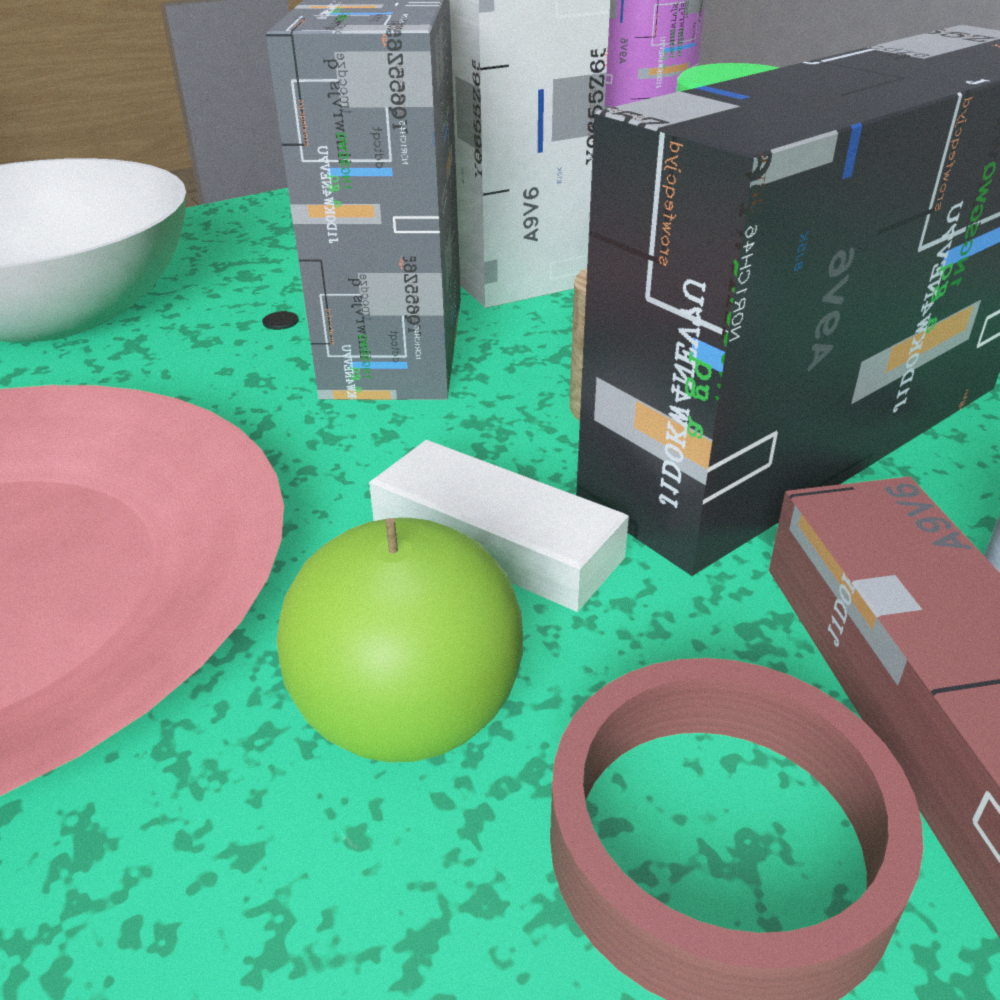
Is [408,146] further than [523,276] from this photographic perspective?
No

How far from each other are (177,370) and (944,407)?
1.201ft

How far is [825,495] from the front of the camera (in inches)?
12.53

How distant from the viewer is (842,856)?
0.822 feet

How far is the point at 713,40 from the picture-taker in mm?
3510

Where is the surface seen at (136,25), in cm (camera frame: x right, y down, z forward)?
(-130.9, -170.9, 337.1)

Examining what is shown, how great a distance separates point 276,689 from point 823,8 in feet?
11.215

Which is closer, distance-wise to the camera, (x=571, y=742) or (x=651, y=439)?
(x=571, y=742)

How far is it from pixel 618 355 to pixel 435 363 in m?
0.129

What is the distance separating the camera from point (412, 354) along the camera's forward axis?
430 millimetres

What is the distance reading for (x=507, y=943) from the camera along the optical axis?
9.15 inches

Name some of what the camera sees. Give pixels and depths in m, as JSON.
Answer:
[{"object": "box", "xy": [786, 283], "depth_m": 0.290}, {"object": "coin", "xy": [280, 320], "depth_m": 0.512}]

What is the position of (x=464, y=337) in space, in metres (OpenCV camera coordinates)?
(-0.019, -0.086, 0.498)

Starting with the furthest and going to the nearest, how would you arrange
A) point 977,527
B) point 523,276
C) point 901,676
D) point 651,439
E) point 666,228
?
point 523,276, point 977,527, point 651,439, point 666,228, point 901,676

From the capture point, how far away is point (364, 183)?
384mm

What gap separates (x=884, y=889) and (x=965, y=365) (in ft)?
0.890

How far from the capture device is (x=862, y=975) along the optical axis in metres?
0.221

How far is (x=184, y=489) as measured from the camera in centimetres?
37.1
